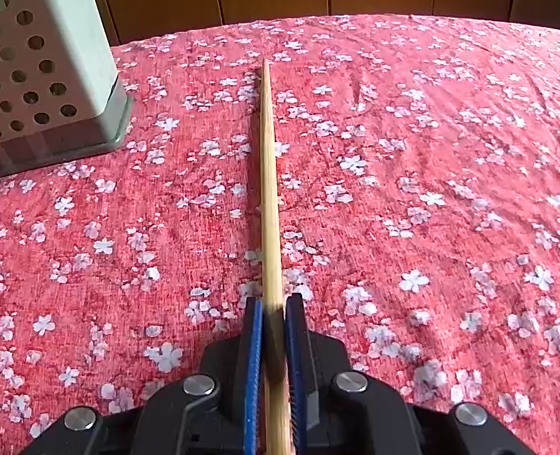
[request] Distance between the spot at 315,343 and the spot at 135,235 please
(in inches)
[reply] 3.9 in
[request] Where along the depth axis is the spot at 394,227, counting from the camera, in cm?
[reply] 15.2 cm
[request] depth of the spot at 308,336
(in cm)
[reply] 9.9 cm
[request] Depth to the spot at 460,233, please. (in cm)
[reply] 14.7 cm
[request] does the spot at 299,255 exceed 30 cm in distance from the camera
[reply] no
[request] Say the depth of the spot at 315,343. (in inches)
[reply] 3.9 in
